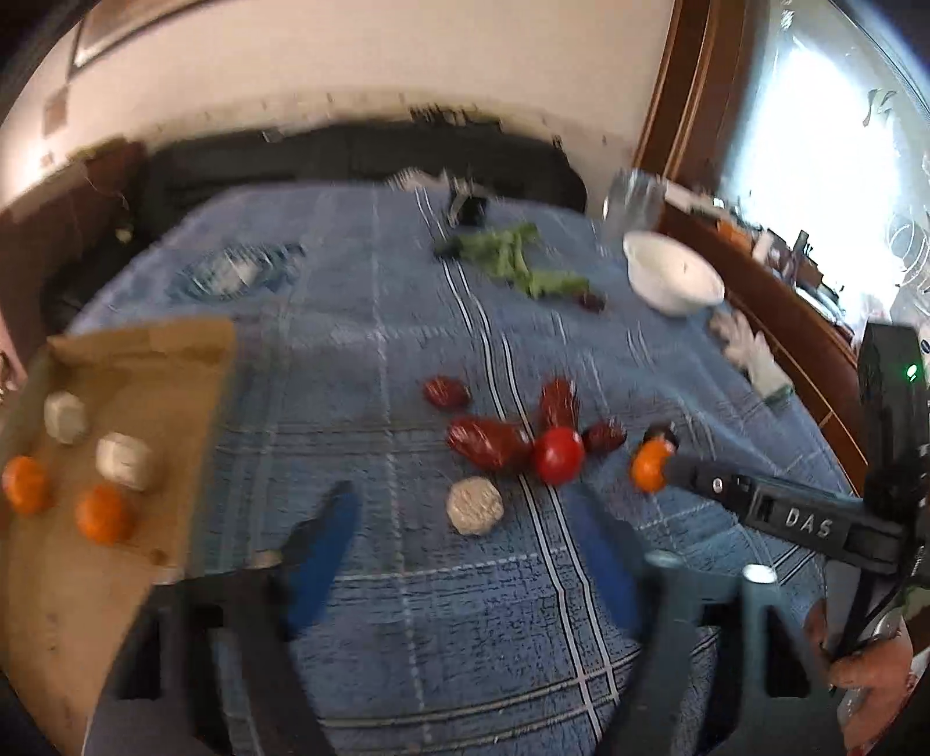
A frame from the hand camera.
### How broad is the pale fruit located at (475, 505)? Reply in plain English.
The width of the pale fruit located at (475, 505) is 2.7 centimeters.

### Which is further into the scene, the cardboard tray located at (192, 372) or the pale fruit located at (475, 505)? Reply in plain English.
Of the cardboard tray located at (192, 372) and the pale fruit located at (475, 505), the one sitting further away is the cardboard tray.

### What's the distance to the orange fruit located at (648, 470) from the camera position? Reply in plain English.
Relative to the camera, the orange fruit located at (648, 470) sits at a depth of 18.3 centimeters.

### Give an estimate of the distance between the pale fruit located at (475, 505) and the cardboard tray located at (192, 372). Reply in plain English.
The Euclidean distance from the pale fruit located at (475, 505) to the cardboard tray located at (192, 372) measures 20.3 centimeters.

